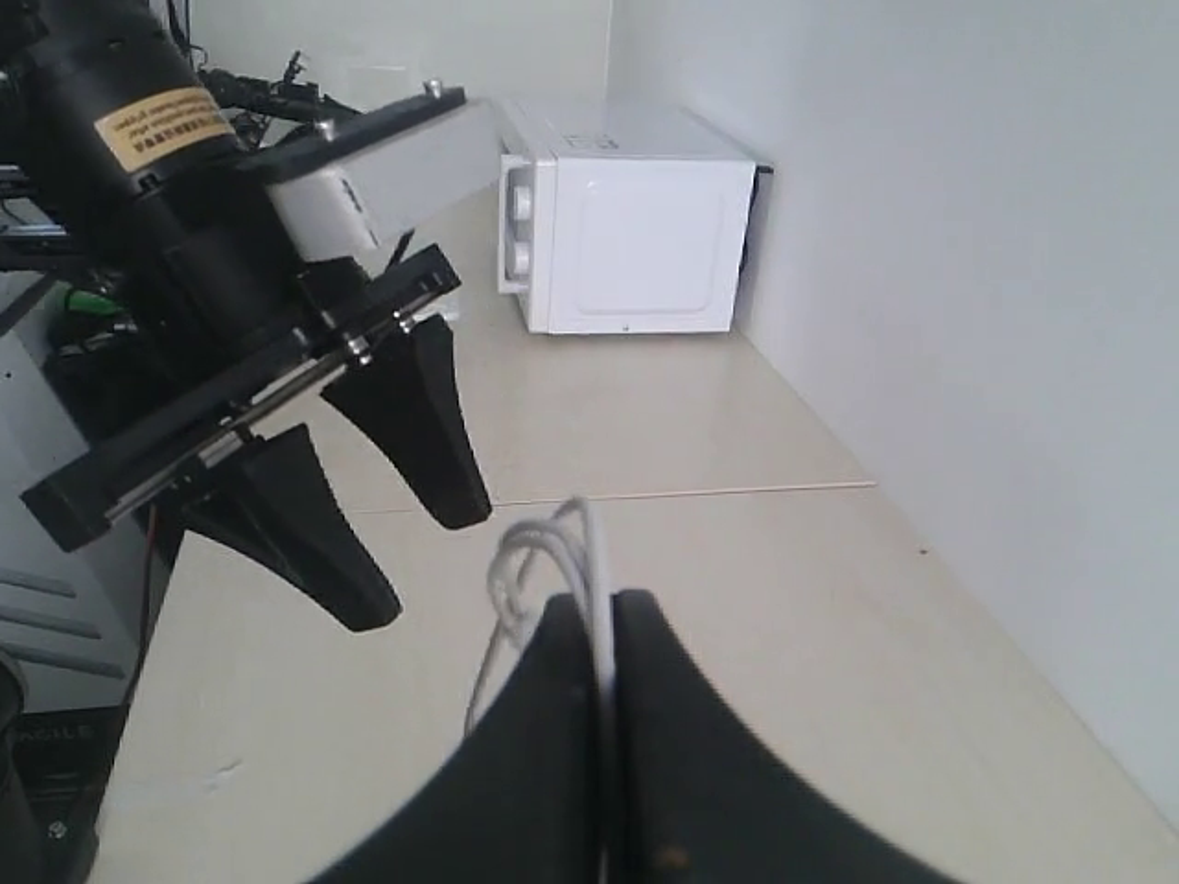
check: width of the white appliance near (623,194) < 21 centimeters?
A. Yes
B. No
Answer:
B. No
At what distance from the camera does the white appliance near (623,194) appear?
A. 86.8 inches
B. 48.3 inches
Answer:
B. 48.3 inches
